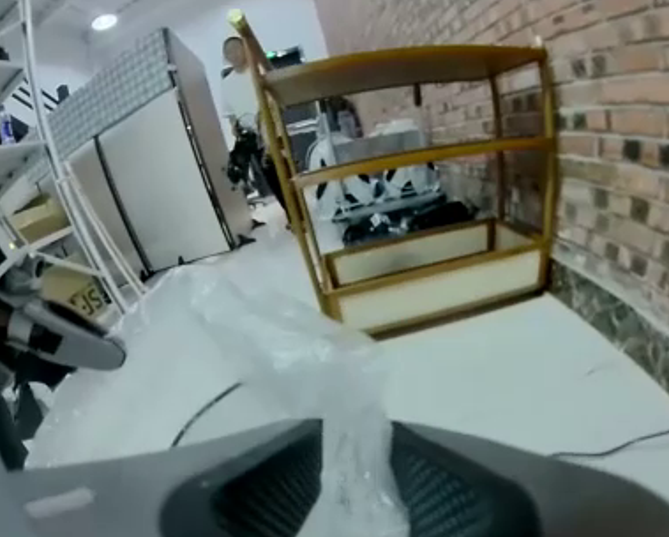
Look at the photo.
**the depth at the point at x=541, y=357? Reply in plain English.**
The point at x=541, y=357 sits 49.7 cm from the camera.

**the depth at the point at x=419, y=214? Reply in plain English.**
The point at x=419, y=214 sits 111.3 cm from the camera.

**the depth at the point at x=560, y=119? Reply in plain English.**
The point at x=560, y=119 sits 51.2 cm from the camera.

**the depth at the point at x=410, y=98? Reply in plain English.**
The point at x=410, y=98 sits 150.4 cm from the camera.

